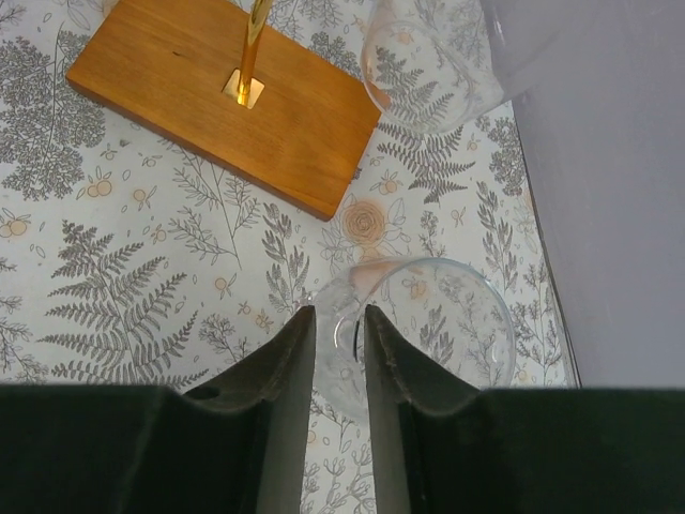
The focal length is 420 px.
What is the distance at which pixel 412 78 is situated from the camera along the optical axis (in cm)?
39.2

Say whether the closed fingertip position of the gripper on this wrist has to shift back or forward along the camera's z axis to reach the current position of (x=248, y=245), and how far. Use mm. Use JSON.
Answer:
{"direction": "forward", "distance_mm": 178}

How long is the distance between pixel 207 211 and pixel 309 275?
0.094m

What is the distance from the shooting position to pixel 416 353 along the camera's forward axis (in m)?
0.098

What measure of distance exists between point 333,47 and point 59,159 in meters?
0.240

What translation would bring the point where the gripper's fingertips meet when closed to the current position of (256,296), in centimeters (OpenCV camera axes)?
(-6.5, 0.7, 17.5)

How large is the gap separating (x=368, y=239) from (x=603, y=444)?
0.328m

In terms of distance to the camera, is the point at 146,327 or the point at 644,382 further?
the point at 644,382

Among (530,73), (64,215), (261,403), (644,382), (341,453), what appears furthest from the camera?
(530,73)

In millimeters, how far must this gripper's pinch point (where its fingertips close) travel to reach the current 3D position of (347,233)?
208

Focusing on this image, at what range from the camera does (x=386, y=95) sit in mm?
378

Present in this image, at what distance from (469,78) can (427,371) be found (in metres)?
0.397

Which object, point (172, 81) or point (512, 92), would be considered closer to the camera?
point (172, 81)

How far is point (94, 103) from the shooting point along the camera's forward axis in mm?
309

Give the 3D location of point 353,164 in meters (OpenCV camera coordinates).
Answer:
(0.009, -0.079, 0.341)

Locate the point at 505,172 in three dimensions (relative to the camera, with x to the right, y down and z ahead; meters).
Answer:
(0.160, -0.087, 0.411)

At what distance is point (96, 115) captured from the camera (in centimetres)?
30.8

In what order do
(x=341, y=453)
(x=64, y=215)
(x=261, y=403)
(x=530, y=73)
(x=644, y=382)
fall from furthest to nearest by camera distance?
(x=530, y=73) > (x=644, y=382) > (x=341, y=453) > (x=64, y=215) > (x=261, y=403)

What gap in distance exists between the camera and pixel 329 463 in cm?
32.2

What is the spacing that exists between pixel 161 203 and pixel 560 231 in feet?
1.198

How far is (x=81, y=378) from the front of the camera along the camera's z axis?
0.282m

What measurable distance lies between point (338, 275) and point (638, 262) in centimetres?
24.9

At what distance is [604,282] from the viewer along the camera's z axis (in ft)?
1.239

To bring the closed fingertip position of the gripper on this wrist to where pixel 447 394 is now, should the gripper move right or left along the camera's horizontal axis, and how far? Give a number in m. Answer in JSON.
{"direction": "right", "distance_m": 0.020}

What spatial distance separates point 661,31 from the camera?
307mm

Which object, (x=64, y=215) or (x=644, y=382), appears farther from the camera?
(x=644, y=382)

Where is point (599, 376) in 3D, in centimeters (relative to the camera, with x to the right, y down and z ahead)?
(24.4, 10.9, 39.5)
